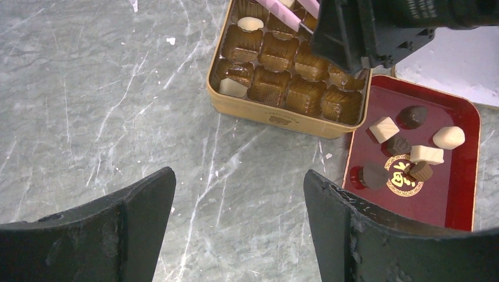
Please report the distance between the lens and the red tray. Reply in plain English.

Relative to the camera, the red tray sits at a depth of 32.0 cm.

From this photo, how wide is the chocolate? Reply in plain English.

The real width of the chocolate is roughly 2.9 cm.

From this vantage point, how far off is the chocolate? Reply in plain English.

From the lens, the chocolate is about 32.3 cm away.

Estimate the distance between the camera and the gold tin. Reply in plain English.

In this image, the depth of the gold tin is roughly 30.6 cm.

